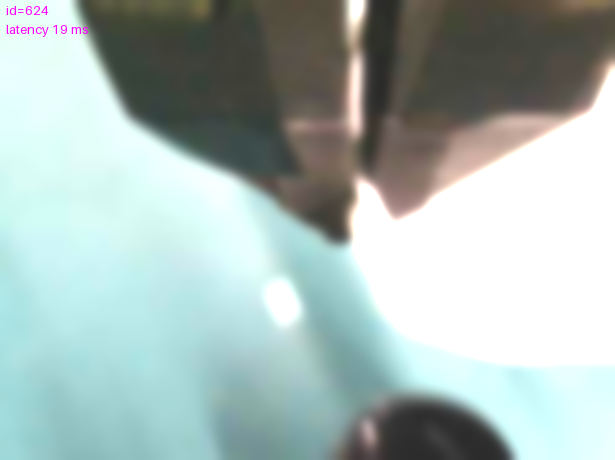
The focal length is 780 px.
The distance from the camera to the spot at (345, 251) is thirty-eight centimetres.
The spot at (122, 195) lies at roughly thirty-eight centimetres from the camera.
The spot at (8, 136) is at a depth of thirty-nine centimetres.
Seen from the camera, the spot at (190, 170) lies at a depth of thirty-nine centimetres.
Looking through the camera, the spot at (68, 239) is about thirty-seven centimetres away.
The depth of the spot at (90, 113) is forty centimetres.
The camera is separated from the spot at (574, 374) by thirty-seven centimetres.
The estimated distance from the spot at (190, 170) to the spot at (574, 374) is twenty-one centimetres.
